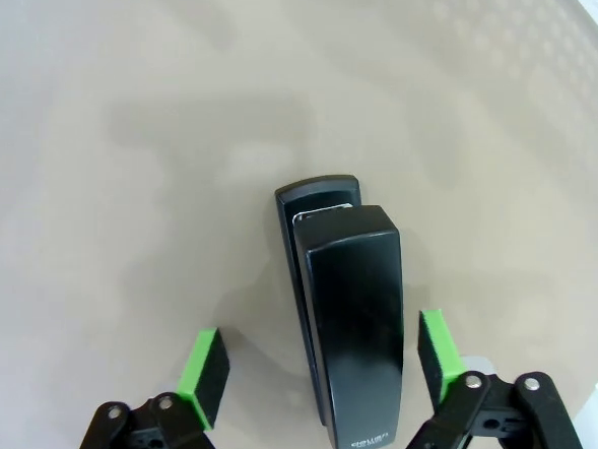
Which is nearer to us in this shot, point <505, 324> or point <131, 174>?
Point <131, 174>.
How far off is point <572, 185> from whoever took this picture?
16.7 centimeters.
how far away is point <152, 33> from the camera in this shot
12.2 centimeters.
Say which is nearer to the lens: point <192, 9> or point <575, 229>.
Point <192, 9>.
